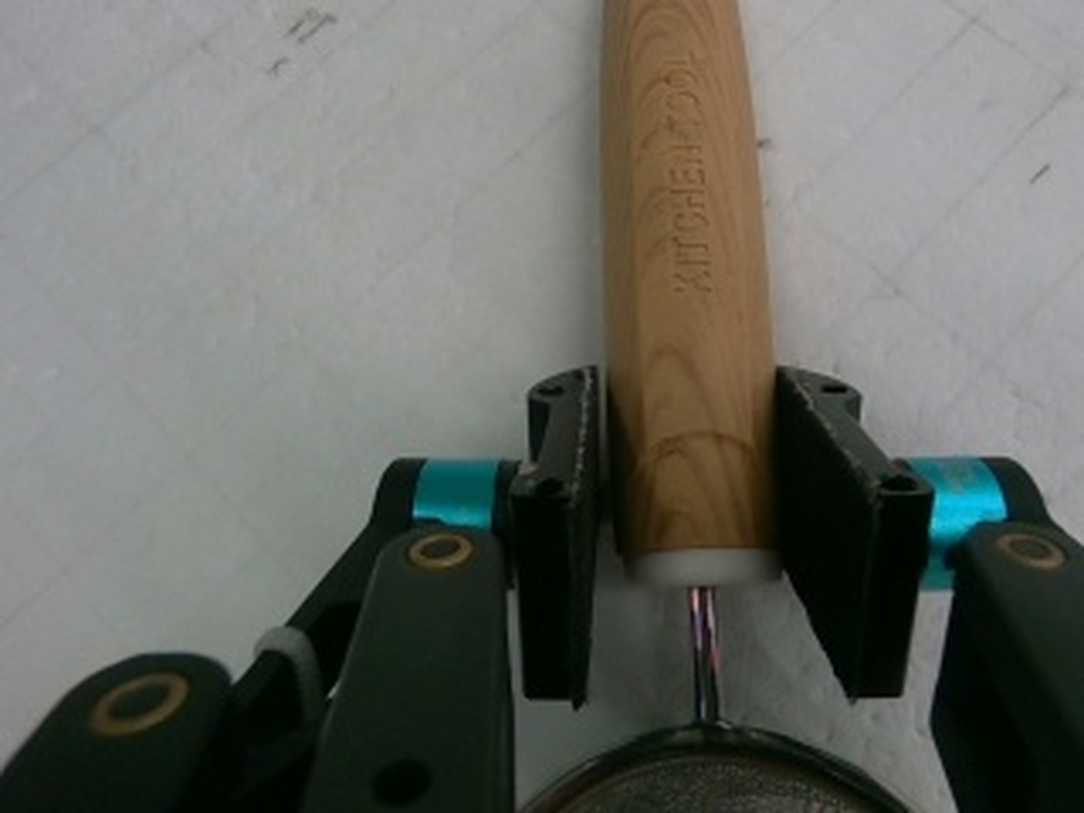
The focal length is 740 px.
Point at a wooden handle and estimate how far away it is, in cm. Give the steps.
Pixel: (685, 279)
Edge pixels: (608, 294), (767, 289)
Size in pixels = √((767 − 608)² + (294 − 289)²) = 159 px
Real size ≈ 2.1 cm
Depth = focal length × real size / size in pixels = 740 × 2.1 / 159 = 9.8 cm
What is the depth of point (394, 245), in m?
0.120
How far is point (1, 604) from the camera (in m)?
0.110
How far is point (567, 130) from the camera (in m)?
0.124
